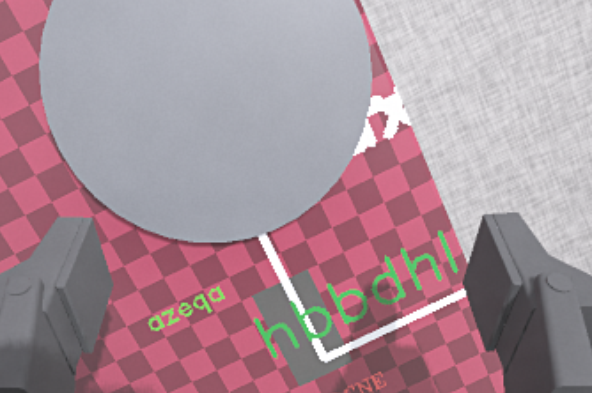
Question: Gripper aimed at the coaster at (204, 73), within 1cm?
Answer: No

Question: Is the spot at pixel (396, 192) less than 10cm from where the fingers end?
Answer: Yes

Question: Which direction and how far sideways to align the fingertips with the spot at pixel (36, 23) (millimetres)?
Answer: Estimate: 74mm to the left.

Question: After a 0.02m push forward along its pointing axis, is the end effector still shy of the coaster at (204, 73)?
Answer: Yes

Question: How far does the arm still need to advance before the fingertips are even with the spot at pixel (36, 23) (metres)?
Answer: About 0.062m.

